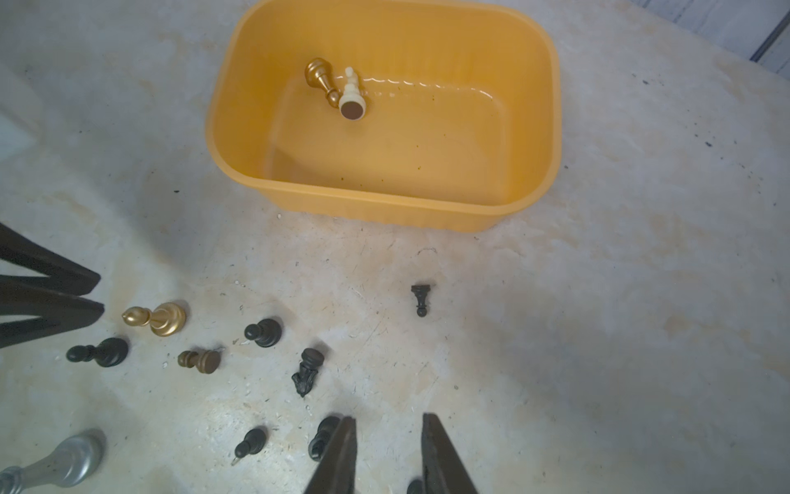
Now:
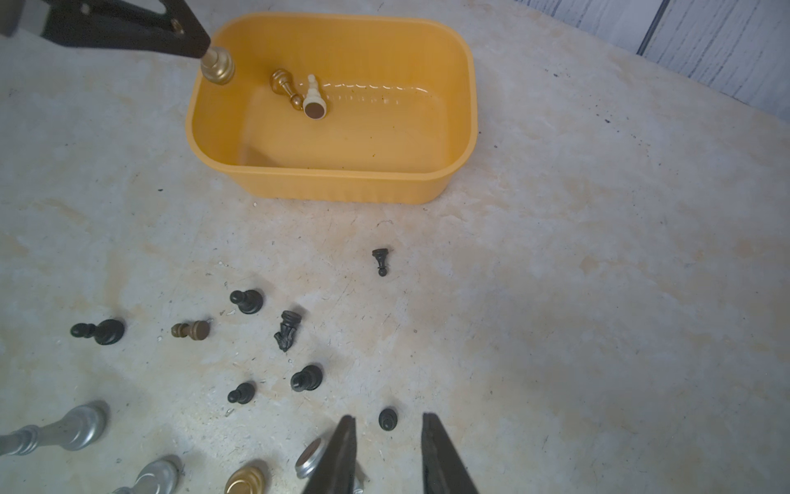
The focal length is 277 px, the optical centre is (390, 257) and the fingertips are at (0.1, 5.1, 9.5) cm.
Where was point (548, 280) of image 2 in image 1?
[623, 340]
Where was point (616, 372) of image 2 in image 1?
[703, 467]
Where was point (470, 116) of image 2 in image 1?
[551, 137]
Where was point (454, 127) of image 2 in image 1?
[521, 143]
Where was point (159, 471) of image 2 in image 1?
out of view
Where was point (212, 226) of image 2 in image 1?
[230, 238]
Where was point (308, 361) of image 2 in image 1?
[329, 410]
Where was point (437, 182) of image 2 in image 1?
[499, 216]
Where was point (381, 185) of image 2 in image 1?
[431, 214]
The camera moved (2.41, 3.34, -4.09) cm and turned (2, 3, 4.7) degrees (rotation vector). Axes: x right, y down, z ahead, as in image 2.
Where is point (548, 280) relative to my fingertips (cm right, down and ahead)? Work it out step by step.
In image 1: (623, 340)
Lens distortion: small
Without the rotation = (623, 340) rotated by (-2, -3, -4.7) degrees = (607, 329)
Parallax in x = 607 − 548 = 59 px
Pixels from centre = 607 − 390 = 217 px
Depth = (focal length × move right − pixels from centre × move ahead) / parallax = (277 × 2.41 − 217 × (-4.09)) / 59 = (667.57 − (-887.53)) / 59 = 1555.1 / 59 = 26.4 cm
Right of the camera ≈ 15.1 cm
Down from the camera ≈ 2.0 cm
Offset = (right, down, depth) − fingertips = (15.1, 2.0, 26.4) − (0.1, 5.1, 9.5) = (15.0, -3.1, 16.9) cm
Between the fingers? no
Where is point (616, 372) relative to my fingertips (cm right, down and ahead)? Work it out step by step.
In image 1: (703, 467)
Lens distortion: small
Without the rotation = (703, 467) rotated by (-2, -3, -4.7) degrees = (695, 445)
Parallax in x = 695 − 616 = 79 px
Pixels from centre = 695 − 390 = 305 px
Depth = (focal length × move right − pixels from centre × move ahead) / parallax = (277 × 2.41 − 305 × (-4.09)) / 79 = (667.57 − (-1247.45)) / 79 = 1915.02 / 79 = 24.2 cm
Right of the camera ≈ 19.8 cm
Down from the camera ≈ 9.4 cm
Offset = (right, down, depth) − fingertips = (19.8, 9.4, 24.2) − (0.1, 5.1, 9.5) = (19.7, 4.3, 14.7) cm
Between the fingers? no
